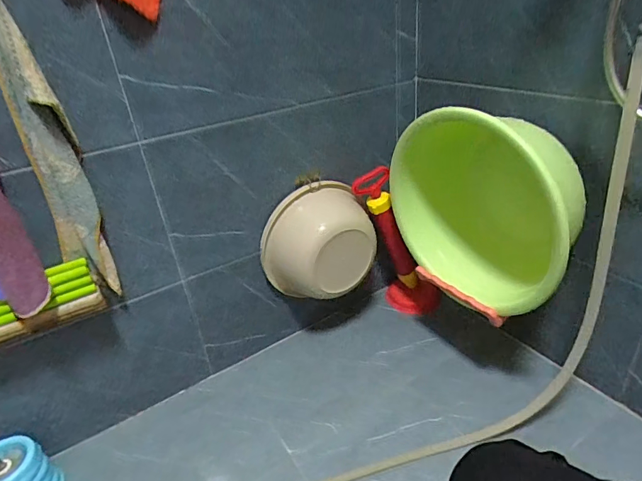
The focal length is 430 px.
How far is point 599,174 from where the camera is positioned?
2.391 ft

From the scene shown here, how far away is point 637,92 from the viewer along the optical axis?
1.971 ft

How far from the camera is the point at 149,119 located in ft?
2.44

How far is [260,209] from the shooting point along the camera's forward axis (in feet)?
3.10

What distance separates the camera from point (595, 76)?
0.86 m

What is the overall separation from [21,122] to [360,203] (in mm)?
647

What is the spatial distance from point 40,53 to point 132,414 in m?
0.73

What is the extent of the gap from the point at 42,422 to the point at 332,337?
645 mm

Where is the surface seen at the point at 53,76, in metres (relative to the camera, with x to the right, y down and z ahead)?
(-0.424, -0.259, 0.677)

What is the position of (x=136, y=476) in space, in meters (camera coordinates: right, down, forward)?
(-0.364, 0.465, 0.845)

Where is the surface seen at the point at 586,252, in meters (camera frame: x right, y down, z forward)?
(0.485, 0.022, 0.784)

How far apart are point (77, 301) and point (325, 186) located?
533mm

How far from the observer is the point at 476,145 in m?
0.76

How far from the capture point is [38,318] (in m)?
0.71

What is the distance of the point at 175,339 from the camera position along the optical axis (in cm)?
93.8

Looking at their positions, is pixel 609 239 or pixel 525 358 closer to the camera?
pixel 609 239

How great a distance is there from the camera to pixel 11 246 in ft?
2.09

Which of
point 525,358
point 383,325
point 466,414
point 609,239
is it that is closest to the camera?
point 609,239

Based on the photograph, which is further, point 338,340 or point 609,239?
point 338,340

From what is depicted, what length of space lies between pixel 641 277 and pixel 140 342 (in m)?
0.96

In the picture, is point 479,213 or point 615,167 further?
point 479,213

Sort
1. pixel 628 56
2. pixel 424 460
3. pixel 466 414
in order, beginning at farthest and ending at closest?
1. pixel 466 414
2. pixel 424 460
3. pixel 628 56

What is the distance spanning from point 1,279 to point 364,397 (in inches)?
27.66
